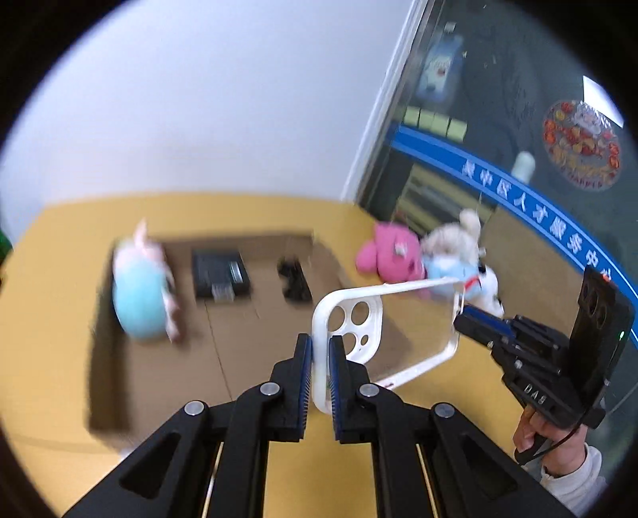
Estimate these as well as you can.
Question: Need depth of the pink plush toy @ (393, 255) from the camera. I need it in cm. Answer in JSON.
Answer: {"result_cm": 58.7}

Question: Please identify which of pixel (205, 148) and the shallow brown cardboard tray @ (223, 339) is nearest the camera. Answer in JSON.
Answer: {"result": "shallow brown cardboard tray @ (223, 339)"}

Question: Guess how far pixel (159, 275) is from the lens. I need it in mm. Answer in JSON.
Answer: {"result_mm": 292}

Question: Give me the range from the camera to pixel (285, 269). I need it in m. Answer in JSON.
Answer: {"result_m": 0.521}

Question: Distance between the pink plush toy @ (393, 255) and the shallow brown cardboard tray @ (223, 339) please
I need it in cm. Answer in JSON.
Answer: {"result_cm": 43.1}

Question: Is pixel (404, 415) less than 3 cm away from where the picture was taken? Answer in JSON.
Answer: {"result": false}

